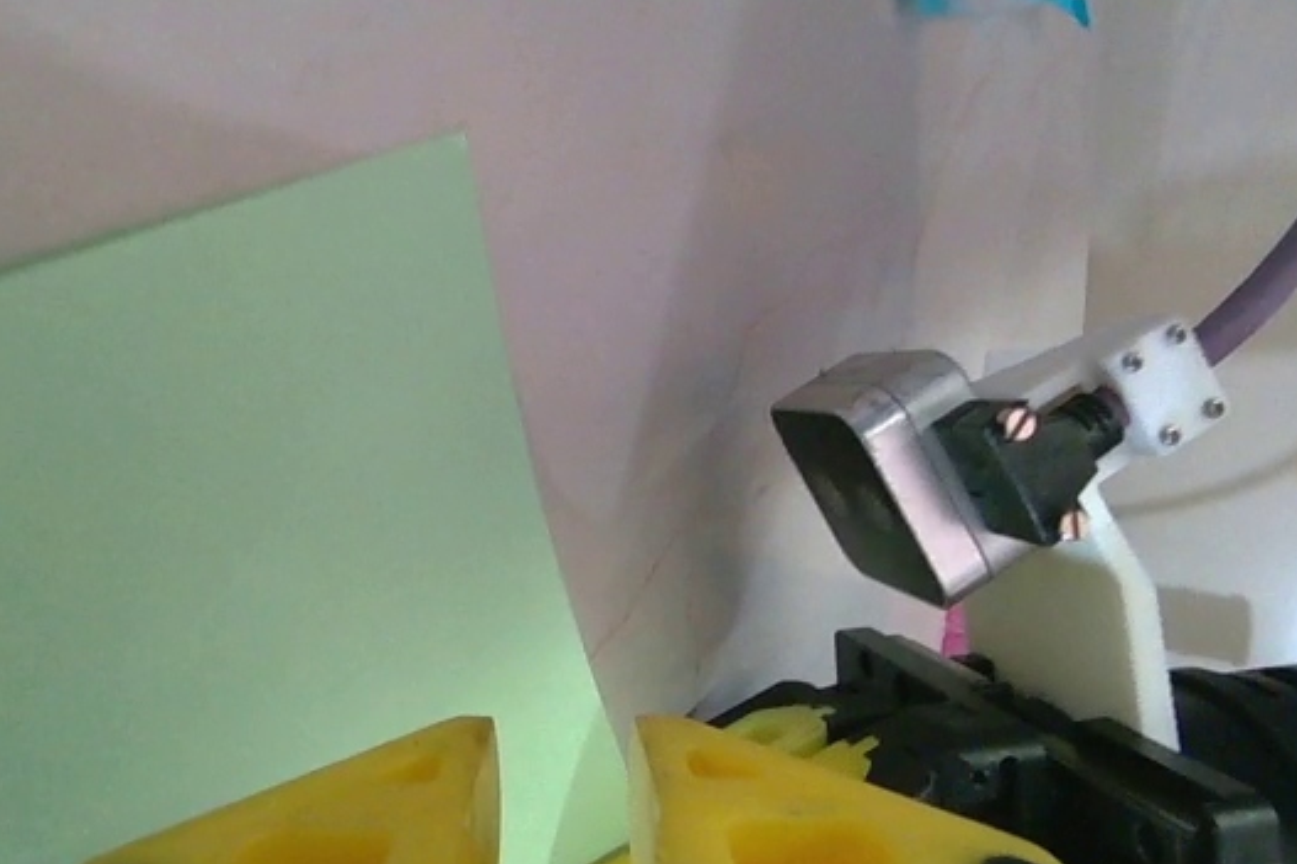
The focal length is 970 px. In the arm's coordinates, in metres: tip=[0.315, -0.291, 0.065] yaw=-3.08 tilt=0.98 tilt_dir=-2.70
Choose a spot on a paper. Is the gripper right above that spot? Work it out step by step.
Paper: at (153, 555)
Where the gripper would land: (256, 656)
Error right in the picture ≈ -0.013 m
Error up in the picture ≈ 0.017 m
Picture right, in the arm's axes = (cos(yaw), sin(yaw)) = (cos(-3.08), sin(-3.08)) = (-0.998, -0.062)
Picture up, in the arm's axes = (-sin(yaw), cos(yaw)) = (0.062, -0.998)
Move = error right × picture right + error up × picture up = -0.013 × (-0.998, -0.062) + 0.017 × (0.062, -0.998) = (0.014, -0.016) m
New position = tip + move = (0.315, -0.291) + (0.014, -0.016) = (0.329, -0.307) m
Distance to move = √(0.014² + (-0.016)²) = 0.021 m
Lined up (within 0.02 m)? 0.021 ≥ 0.02, so no
